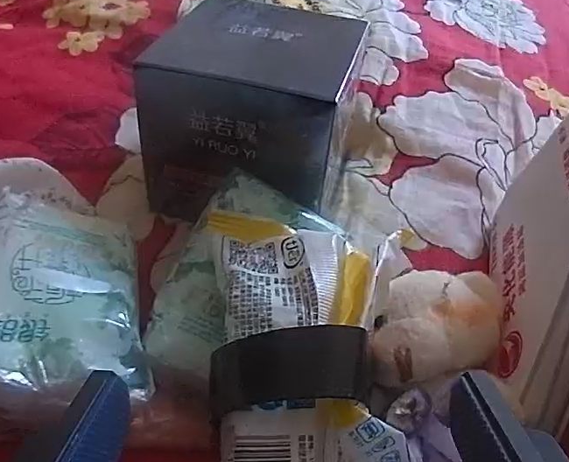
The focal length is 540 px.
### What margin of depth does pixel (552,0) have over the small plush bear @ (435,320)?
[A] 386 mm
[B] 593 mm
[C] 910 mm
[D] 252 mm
D

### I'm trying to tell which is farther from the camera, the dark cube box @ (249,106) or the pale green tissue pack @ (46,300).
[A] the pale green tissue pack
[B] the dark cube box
B

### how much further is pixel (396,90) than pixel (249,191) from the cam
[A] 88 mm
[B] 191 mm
A

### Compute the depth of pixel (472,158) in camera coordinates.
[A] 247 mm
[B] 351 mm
A

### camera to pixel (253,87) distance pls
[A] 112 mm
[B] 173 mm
B

